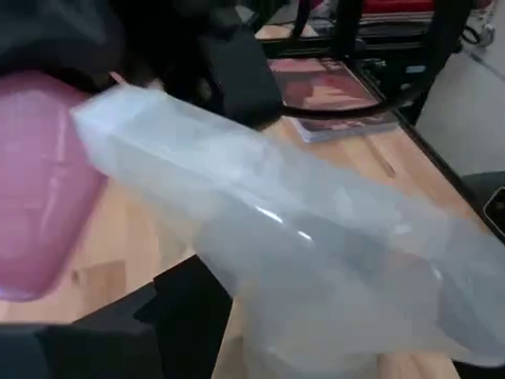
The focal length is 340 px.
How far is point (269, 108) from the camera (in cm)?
15.7
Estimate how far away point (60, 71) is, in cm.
11.9
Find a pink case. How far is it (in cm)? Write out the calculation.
Position in the image: (31, 182)
Edge pixels: (30, 72), (30, 299)
Size in the image = 299 - 72 = 227 px
Real size ≈ 7.4 cm
Distance = focal length * real size / size in the image = 340 * 7.4 / 227 = 11.1 cm
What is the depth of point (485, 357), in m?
0.072
